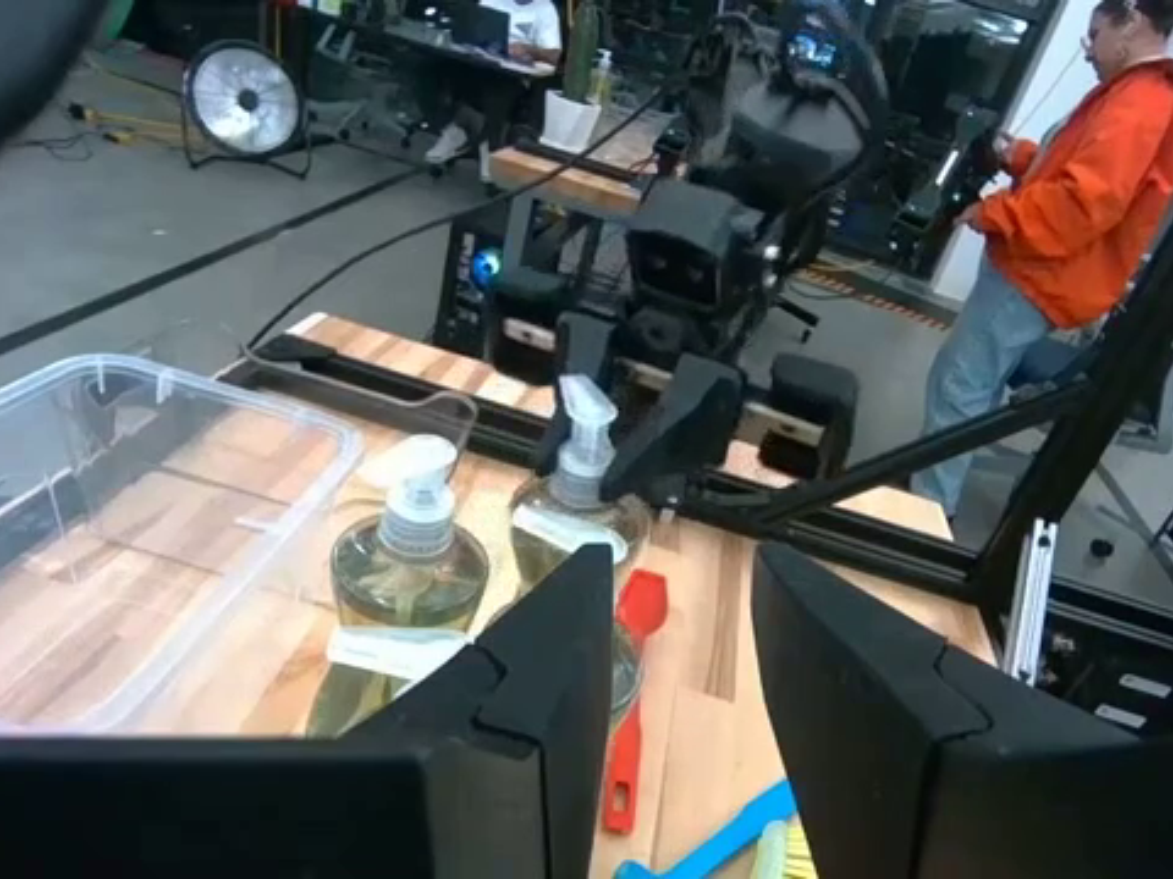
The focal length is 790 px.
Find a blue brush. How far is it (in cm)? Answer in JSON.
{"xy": [771, 806], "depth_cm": 49.0}
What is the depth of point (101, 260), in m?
2.869
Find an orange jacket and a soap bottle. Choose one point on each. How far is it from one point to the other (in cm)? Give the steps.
Orange jacket: at (1069, 228), depth ≈ 173.8 cm
Soap bottle: at (406, 562), depth ≈ 30.0 cm
Gap across the image ≈ 120.4 cm
Depth gap = 173.8 - 30.0 = 143.8 cm
Distance = sqrt(gap across the image^2 + depth gap^2) = sqrt(120.4^2 + 143.8^2) = 187.5 cm
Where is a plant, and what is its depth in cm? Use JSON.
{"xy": [580, 84], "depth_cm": 214.8}
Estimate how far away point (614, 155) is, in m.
2.087
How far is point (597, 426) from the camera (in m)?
0.329
